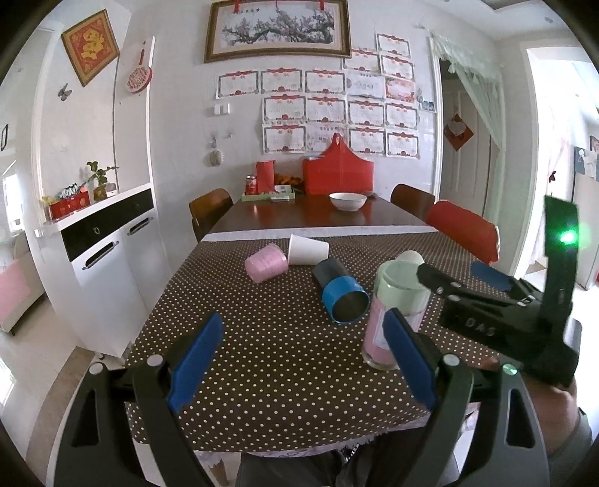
<question>Range to the red chair at [464, 232] in mm? Leave out the unit.</question>
<answer>735</answer>
<question>Report the point-to-point distance between the bowl at [347, 201] and the red chair at [464, 232]. I need it in mm. Leave out the unit.</question>
<answer>517</answer>
<question>Depth estimate for the bowl at [347, 201], please. I need it in mm. Leave out the unit.</question>
<answer>958</answer>
<question>Next: point [385, 410] or point [486, 149], which is closer to the camera?</question>
<answer>point [385, 410]</answer>
<question>How far is point [385, 410] from point [486, 149] in mm? Leave out the unit.</question>
<answer>2551</answer>
<question>Taking point [258, 261] as the closer one, how much farther is point [188, 217] in mm? Leave out the unit.</question>
<answer>1063</answer>
<question>Depth to point [456, 351], please. I need it in mm. Leave out the unit.</question>
<answer>271</answer>
<question>How far apart are point [331, 66] and point [258, 261] in real space, point to point in mm? Leave out the unit.</question>
<answer>1466</answer>
